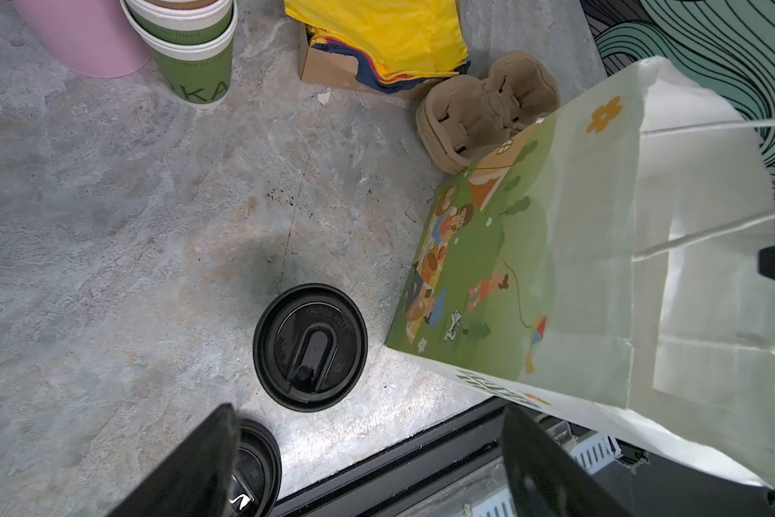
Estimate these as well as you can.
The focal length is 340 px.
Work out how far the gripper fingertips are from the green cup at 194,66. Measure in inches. 12.5 in.
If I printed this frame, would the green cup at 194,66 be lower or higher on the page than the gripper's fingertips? Higher.
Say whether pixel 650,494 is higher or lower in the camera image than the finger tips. Lower.
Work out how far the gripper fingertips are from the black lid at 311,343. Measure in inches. 6.4 in.
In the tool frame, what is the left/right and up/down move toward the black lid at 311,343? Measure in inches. 1.7 in to the left; 3.9 in down.
